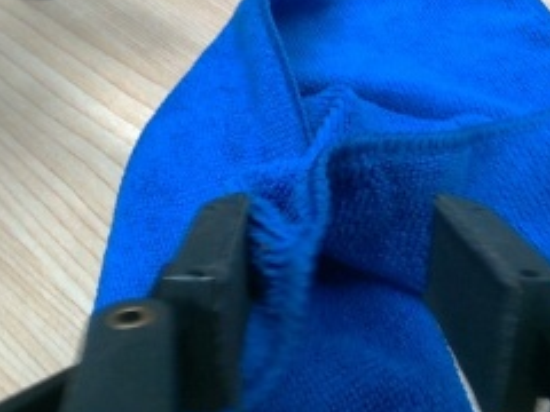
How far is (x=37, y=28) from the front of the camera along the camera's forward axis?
24.8cm

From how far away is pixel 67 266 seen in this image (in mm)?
171

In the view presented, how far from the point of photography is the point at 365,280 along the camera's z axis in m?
0.14

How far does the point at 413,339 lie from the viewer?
0.12 m

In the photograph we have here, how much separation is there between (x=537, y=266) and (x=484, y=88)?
0.442ft

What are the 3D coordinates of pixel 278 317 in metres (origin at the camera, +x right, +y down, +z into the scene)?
(0.001, 0.021, 0.096)

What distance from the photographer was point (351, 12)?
0.22m

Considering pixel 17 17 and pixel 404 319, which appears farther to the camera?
pixel 17 17

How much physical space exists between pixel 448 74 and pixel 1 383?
18.8 cm

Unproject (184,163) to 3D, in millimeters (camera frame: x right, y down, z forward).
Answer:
(-30, -14, 167)

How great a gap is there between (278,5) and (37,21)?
12.5 centimetres

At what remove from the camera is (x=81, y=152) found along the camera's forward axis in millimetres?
199

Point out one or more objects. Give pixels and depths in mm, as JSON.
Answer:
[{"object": "blue cloth", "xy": [406, 76], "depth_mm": 191}]

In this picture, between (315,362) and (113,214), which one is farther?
(113,214)

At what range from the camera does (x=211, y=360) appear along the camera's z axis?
7.2 centimetres

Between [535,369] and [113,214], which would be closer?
[535,369]

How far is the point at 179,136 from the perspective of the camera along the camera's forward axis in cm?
17.4

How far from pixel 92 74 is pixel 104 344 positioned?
187 millimetres
